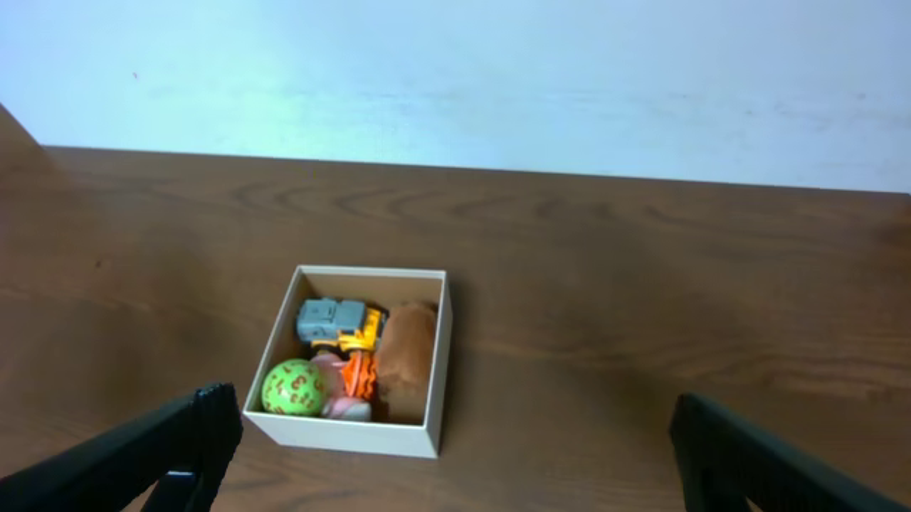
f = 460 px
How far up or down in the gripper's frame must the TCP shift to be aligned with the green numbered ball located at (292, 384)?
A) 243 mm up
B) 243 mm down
B
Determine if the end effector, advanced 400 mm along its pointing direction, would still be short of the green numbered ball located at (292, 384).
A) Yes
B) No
B
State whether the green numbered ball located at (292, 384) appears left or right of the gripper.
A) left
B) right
A
